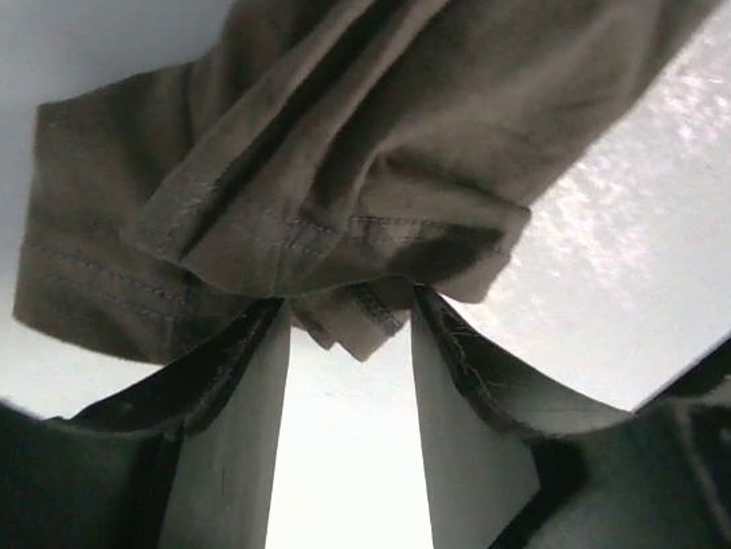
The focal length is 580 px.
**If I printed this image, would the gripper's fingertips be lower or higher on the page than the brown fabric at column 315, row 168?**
lower

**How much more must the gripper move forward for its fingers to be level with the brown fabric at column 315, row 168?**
approximately 1.3 cm

